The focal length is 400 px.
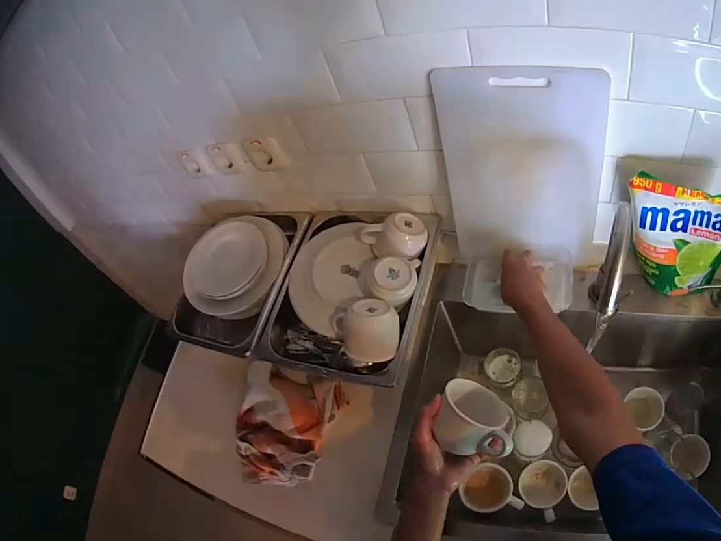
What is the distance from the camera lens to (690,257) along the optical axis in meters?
0.434

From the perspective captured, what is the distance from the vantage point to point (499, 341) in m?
0.814

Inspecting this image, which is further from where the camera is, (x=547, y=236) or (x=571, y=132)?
(x=547, y=236)

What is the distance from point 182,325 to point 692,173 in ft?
3.238

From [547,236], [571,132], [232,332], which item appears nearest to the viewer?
[571,132]

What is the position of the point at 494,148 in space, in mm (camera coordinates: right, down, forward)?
(183, -171, 516)

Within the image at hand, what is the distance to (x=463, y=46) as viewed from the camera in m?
0.421

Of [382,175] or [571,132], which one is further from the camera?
[382,175]

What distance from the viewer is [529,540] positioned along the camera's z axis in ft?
1.388

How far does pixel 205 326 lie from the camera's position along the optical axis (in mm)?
823

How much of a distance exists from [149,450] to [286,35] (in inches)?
30.61

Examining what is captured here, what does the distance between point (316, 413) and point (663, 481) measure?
488 mm

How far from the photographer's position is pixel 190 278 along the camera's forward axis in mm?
769

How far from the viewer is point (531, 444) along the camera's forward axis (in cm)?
53.4

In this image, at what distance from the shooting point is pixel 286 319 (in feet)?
2.292

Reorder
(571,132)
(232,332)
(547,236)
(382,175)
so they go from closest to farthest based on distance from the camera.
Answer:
1. (571,132)
2. (547,236)
3. (382,175)
4. (232,332)

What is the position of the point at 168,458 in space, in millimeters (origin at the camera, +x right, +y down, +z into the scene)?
(-381, 349, 638)

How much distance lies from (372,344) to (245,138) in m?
0.433

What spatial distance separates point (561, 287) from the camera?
0.583 m

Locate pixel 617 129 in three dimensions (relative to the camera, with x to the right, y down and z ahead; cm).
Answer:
(32.4, -18.6, 41.4)

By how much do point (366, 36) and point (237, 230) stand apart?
476mm

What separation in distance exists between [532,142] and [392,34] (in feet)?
0.774
